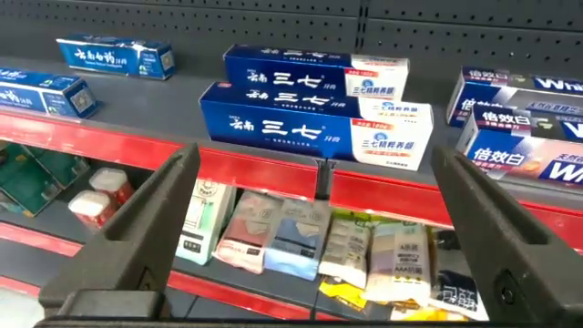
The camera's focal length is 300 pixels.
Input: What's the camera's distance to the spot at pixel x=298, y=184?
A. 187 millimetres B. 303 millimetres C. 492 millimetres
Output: B.
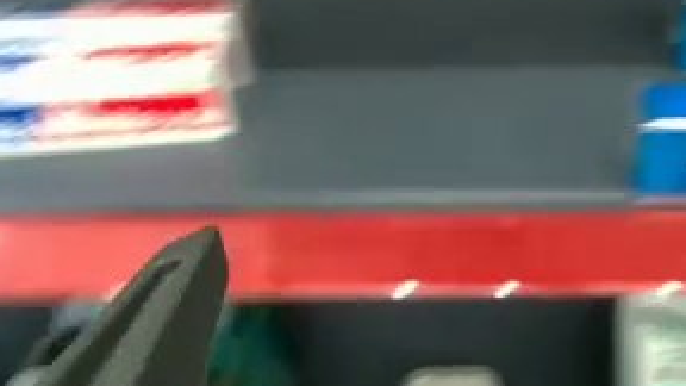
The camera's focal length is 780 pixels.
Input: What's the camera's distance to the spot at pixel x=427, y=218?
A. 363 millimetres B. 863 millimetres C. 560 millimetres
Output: A.
